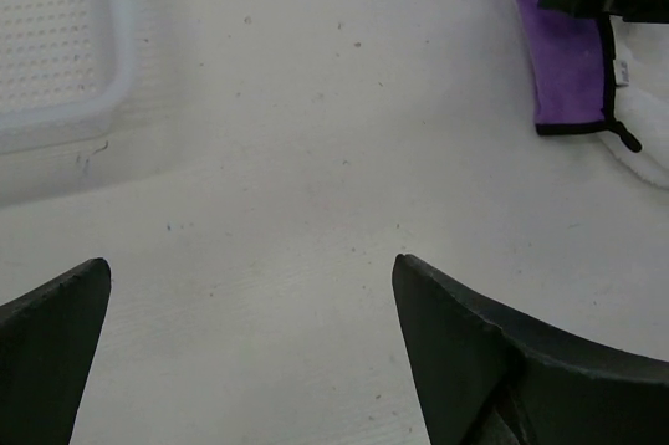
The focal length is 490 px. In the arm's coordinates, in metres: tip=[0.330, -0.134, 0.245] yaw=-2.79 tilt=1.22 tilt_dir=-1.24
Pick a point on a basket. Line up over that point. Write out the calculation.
Basket: pixel (4, 10)
Going straight down, the gripper lands at: (243, 331)
Offset right in the picture ≈ -0.229 m
Offset up in the picture ≈ 0.282 m
Picture right, in the arm's axes = (cos(yaw), sin(yaw)) = (cos(-2.79), sin(-2.79)) = (-0.939, -0.344)
Picture up, in the arm's axes = (-sin(yaw), cos(yaw)) = (0.344, -0.939)
Move = offset right × picture right + offset up × picture up = -0.229 × (-0.939, -0.344) + 0.282 × (0.344, -0.939) = (0.312, -0.186) m
New position = tip + move = (0.330, -0.134) + (0.312, -0.186) = (0.642, -0.320) m
Distance to move = √(0.312² + (-0.186)²) = 0.363 m
Lined up already (within 0.02 m)? 0.363 ≥ 0.02, so no
